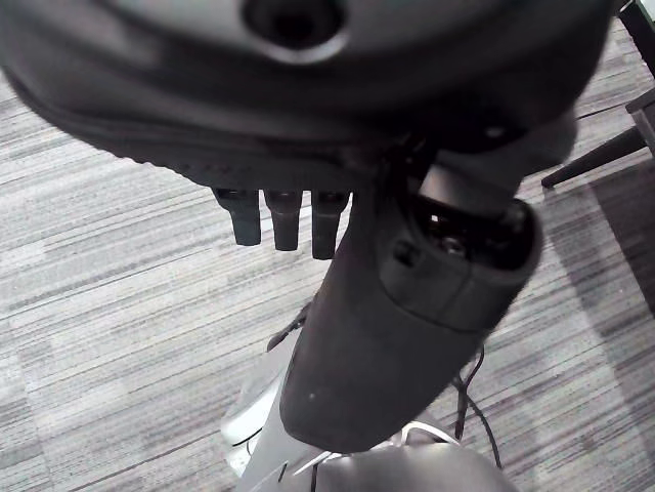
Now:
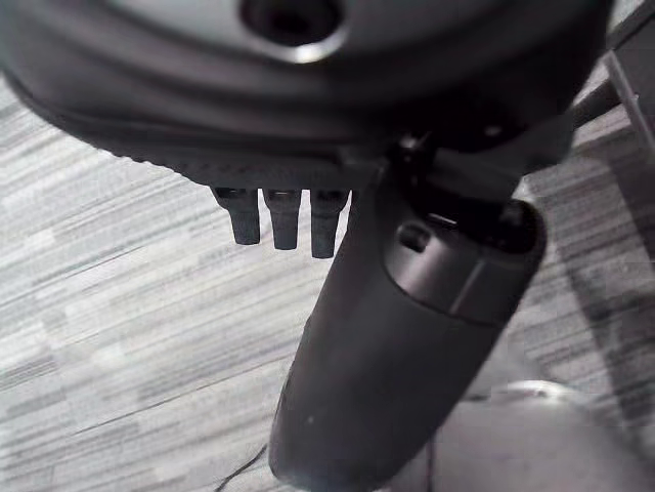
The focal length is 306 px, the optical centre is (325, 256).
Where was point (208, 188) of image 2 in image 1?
moved
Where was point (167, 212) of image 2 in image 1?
moved
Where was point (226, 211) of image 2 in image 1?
moved
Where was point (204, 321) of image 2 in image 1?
moved
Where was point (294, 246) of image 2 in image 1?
on the gripper
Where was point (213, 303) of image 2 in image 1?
moved
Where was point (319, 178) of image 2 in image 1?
on the gripper
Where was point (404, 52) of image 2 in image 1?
on the gripper
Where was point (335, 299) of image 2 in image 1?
on the gripper
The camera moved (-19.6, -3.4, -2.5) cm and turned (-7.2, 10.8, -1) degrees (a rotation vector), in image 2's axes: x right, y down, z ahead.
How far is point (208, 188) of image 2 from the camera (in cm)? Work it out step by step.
Match in image 1: it moved, so can't triangulate
Depth ≈ 6.6 cm
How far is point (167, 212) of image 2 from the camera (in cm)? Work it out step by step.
Match in image 1: it moved, so can't triangulate
Depth ≈ 6.8 cm
